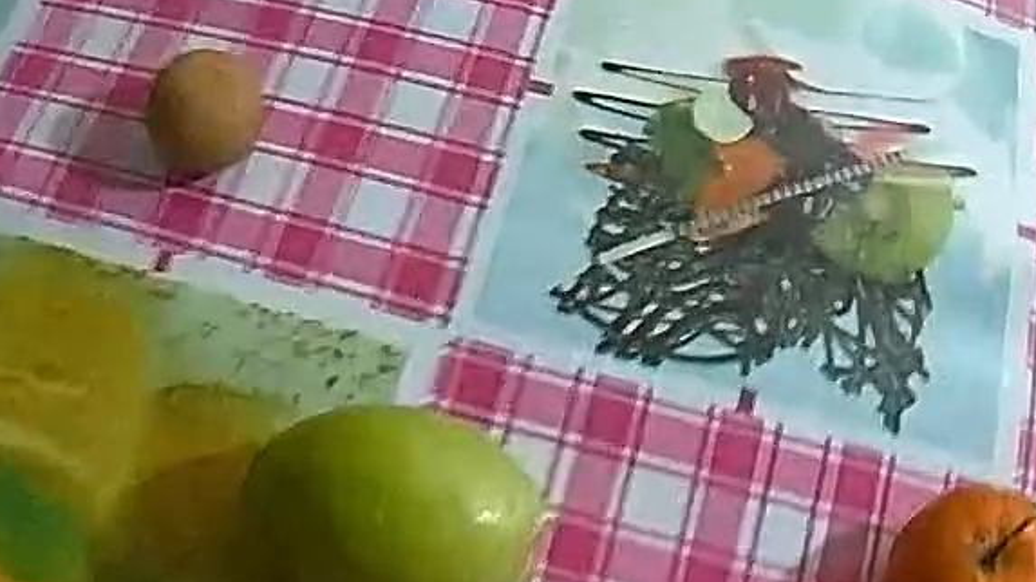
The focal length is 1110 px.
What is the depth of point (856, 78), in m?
0.250
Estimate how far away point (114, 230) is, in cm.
22.7
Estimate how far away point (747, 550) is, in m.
0.210
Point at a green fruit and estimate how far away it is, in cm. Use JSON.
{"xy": [391, 517], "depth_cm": 17.6}
